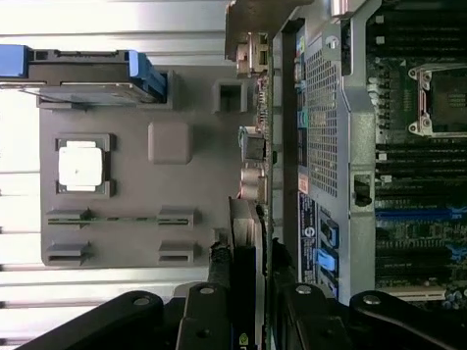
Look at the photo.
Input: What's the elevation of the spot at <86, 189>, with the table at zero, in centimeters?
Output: 1.9
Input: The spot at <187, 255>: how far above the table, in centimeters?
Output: 2.5
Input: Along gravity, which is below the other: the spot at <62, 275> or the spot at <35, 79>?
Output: spot at <62, 275>
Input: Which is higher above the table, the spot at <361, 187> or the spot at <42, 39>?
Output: spot at <361, 187>
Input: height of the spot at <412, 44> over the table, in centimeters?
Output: 1.5
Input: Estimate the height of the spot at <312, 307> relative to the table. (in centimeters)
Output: 30.6
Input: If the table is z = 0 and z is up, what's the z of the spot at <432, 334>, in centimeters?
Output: 32.0
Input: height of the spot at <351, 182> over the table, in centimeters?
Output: 16.3
